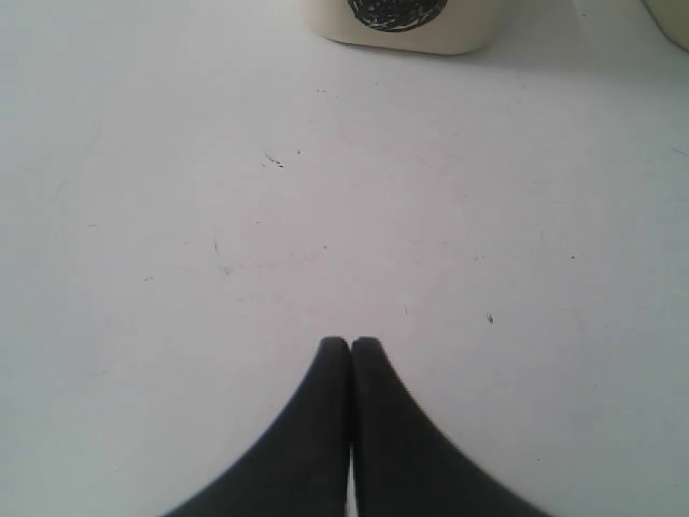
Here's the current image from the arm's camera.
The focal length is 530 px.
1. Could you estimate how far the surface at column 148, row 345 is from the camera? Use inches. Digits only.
8.9
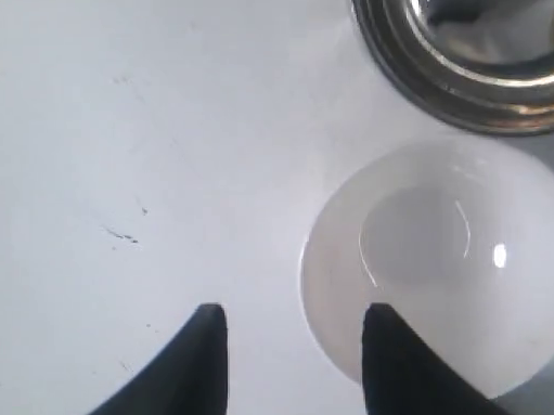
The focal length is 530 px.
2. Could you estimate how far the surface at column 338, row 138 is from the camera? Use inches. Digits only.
10.1
